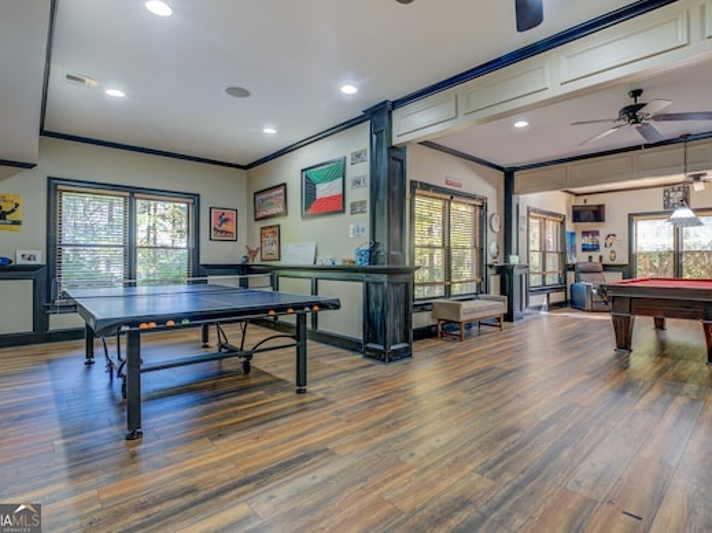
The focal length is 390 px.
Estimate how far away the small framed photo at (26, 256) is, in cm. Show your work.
Endpoints: (15, 257), (42, 257)
True size ≈ 35.2 cm
Apparent size = 42 - 15 = 27 px
Depth = focal length · true size / apparent size = 390 · 35.2 / 27 = 508.4 cm
